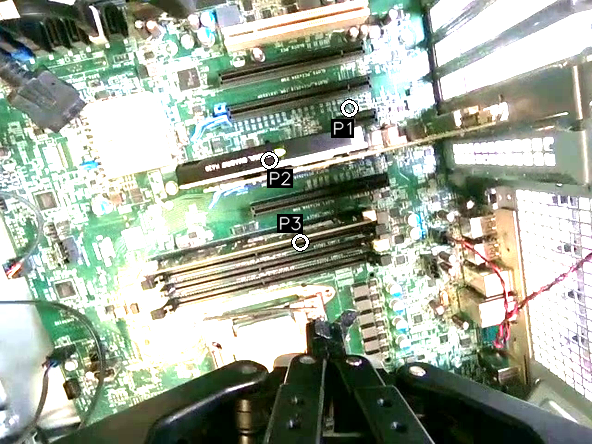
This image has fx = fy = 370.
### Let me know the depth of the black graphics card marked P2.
163 millimeters.

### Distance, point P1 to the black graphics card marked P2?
93 millimeters.

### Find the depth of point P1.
230 millimeters.

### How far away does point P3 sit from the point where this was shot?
238 millimeters.

